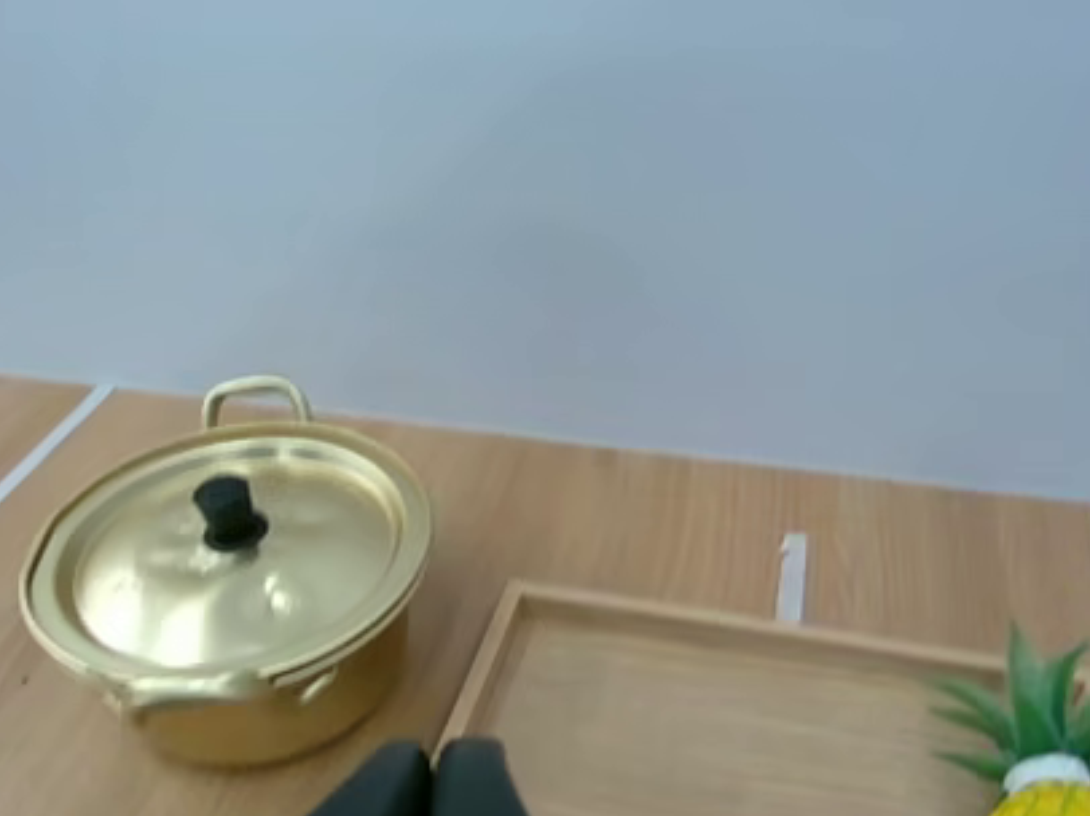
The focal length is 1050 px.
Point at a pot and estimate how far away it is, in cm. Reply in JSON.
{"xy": [229, 583], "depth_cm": 42.0}
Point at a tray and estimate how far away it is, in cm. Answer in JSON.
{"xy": [736, 785], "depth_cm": 41.6}
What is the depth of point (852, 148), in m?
0.476
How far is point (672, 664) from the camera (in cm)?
46.8
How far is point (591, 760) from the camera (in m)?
0.428
